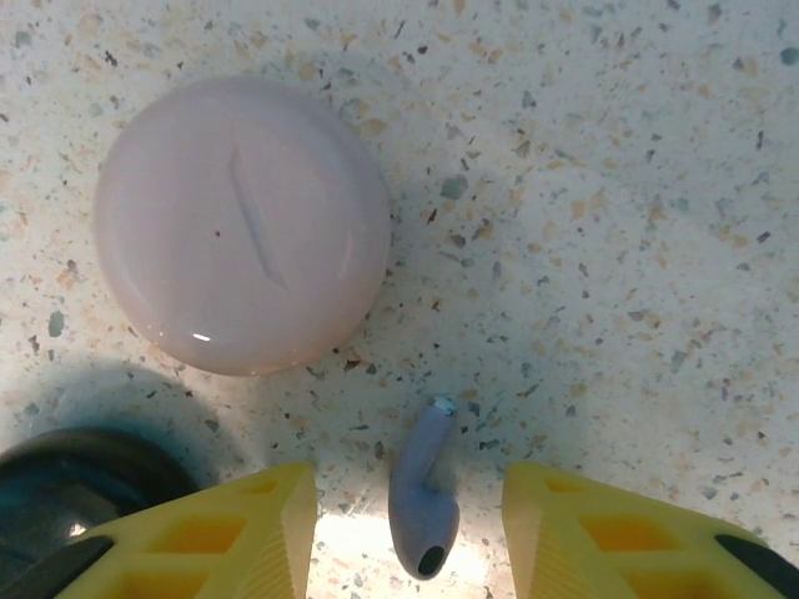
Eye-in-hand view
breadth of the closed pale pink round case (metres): 0.05
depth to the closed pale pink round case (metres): 0.08
